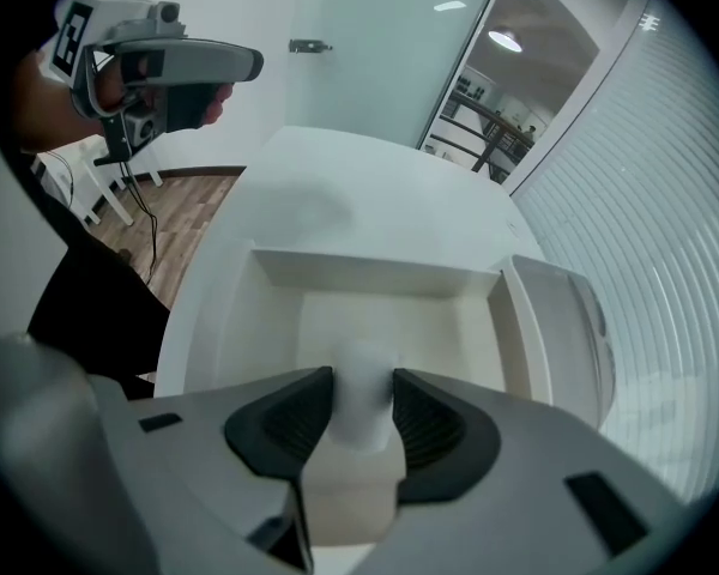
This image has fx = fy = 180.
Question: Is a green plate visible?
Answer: Nope.

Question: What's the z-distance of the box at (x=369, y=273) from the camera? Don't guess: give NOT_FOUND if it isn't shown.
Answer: Roughly 14 centimetres.

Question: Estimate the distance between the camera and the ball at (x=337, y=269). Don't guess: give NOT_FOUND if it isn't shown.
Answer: NOT_FOUND

